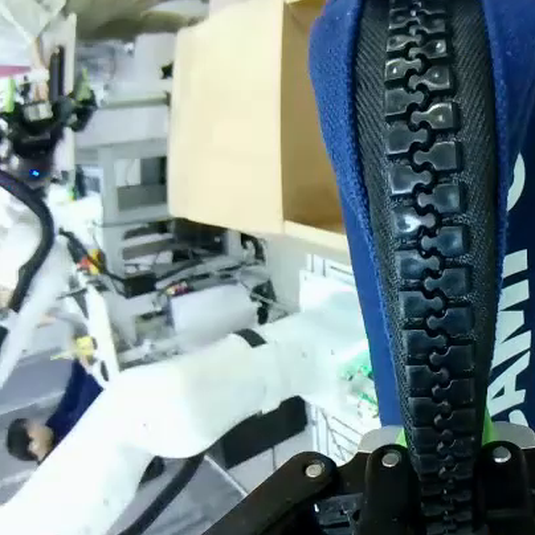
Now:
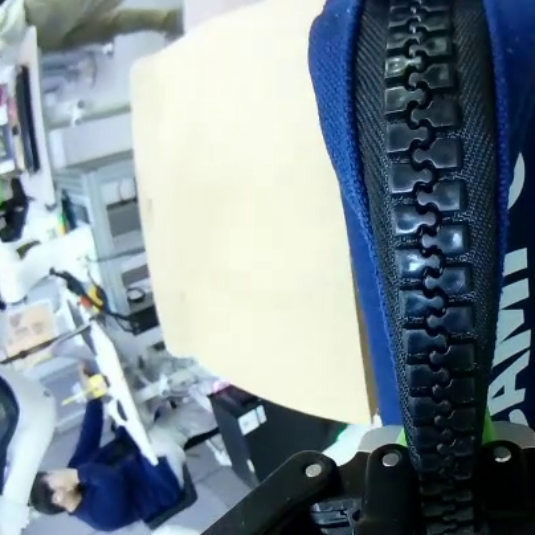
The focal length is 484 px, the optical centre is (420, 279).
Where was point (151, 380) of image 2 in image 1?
[135, 345]
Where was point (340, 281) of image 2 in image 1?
[274, 139]
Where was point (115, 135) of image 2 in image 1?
[129, 127]
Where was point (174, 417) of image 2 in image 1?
hidden
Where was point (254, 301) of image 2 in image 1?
[228, 160]
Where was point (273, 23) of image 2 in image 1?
[259, 10]
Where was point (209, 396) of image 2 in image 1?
hidden
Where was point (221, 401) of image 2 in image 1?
hidden
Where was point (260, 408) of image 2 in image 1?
hidden
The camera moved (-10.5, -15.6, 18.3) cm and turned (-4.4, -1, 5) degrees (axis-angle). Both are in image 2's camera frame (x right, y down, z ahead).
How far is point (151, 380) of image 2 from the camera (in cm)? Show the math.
Same point in image 1: (135, 345)
Lens distortion: too large to triangulate
Depth ≈ 173.7 cm
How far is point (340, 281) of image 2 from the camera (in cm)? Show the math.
Same point in image 1: (274, 139)
Lens distortion: too large to triangulate
Depth ≈ 24.7 cm
